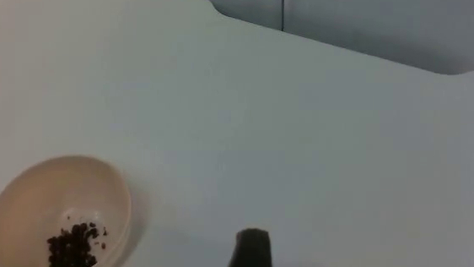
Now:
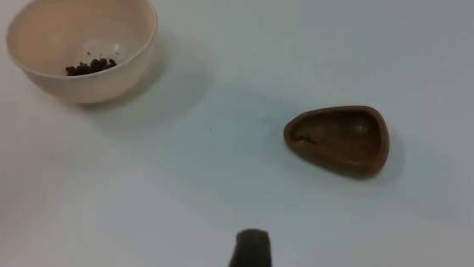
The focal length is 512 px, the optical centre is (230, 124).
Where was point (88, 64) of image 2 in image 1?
[70, 231]
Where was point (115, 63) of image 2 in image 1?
[95, 229]
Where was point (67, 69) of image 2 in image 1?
[49, 242]
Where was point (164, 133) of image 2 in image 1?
out of view
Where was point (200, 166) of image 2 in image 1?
out of view
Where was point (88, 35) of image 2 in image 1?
[66, 201]
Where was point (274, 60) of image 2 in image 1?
[251, 207]
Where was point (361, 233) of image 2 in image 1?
out of view
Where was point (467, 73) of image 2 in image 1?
[439, 209]
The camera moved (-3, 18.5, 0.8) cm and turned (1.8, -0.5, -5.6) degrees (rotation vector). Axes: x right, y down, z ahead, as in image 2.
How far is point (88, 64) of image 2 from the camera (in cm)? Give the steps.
In image 1: (70, 231)
Lens distortion: small
With the camera's turn undone = (70, 231) rotated by (-1.8, 0.5, 5.6) degrees = (63, 232)
Shift in y = 232 - 64 = 168 px
Pixels from centre = 232 - 124 = 108 px
Depth = (focal length · move down - pixels from centre · move ahead) / shift = (512 · 18.5 - 108 · 0.8) / 168 = (9472 - 86.4) / 168 = 9385.6 / 168 = 55.9 cm
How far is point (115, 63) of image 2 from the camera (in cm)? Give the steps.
In image 1: (95, 229)
Lens distortion: small
With the camera's turn undone = (95, 229) rotated by (-1.8, 0.5, 5.6) degrees = (88, 232)
Shift in y = 232 - 63 = 169 px
Pixels from centre = 232 - 124 = 108 px
Depth = (focal length · move down - pixels from centre · move ahead) / shift = (512 · 18.5 - 108 · 0.8) / 169 = (9472 - 86.4) / 169 = 9385.6 / 169 = 55.5 cm
